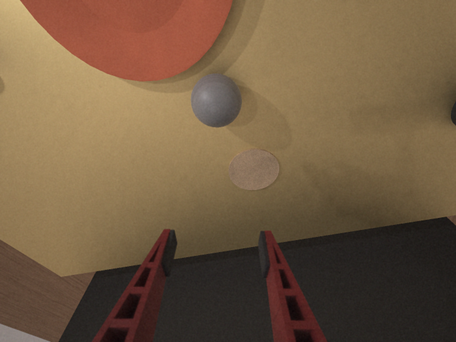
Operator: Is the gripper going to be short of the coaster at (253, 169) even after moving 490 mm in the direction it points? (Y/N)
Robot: N.
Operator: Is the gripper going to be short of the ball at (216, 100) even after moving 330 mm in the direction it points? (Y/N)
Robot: N.
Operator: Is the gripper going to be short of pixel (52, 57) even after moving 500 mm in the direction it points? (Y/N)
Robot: N.
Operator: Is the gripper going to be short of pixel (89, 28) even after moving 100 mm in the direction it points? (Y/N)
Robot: Y.
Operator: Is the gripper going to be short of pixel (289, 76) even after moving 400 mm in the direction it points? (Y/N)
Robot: N.
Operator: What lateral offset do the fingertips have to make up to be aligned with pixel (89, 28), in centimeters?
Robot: Left by 15.9 cm.
